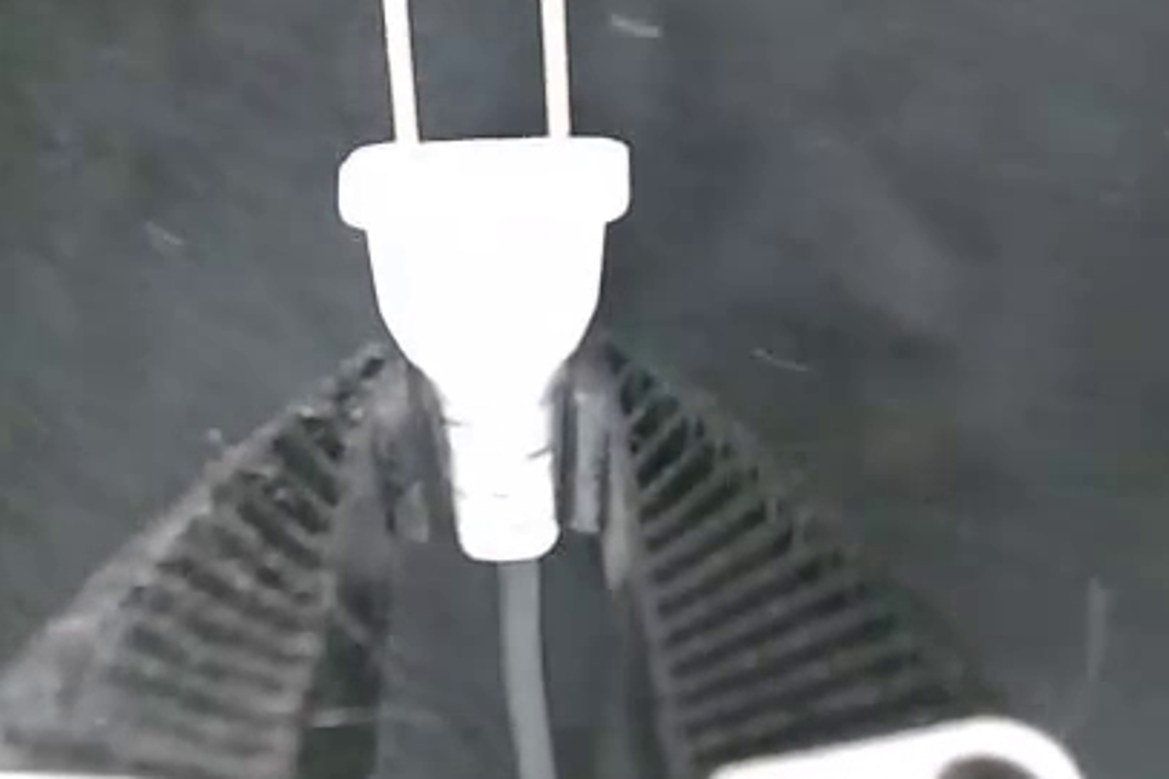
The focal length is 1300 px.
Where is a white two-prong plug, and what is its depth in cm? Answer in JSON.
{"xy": [483, 228], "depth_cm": 11.0}
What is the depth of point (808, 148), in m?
0.130
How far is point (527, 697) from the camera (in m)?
0.146
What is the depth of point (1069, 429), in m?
0.137
